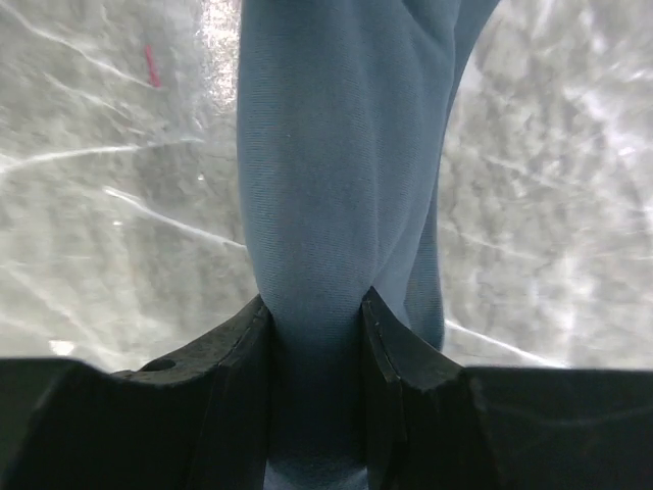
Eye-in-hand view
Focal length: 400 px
distance camera to the spot at pixel (622, 115):
16.5 cm.
Euclidean the spot at pixel (480, 33)–the spot at pixel (482, 21):
0.4 cm.
the spot at pixel (153, 151) depth from viewpoint:
17.1 cm.
deeper object, the spot at pixel (313, 372) vs the spot at pixel (480, 33):
The spot at pixel (480, 33).
measured distance the spot at pixel (153, 151) to the spot at pixel (165, 299):
6.7 cm.
the spot at pixel (482, 21) camera range:
15.7 cm.
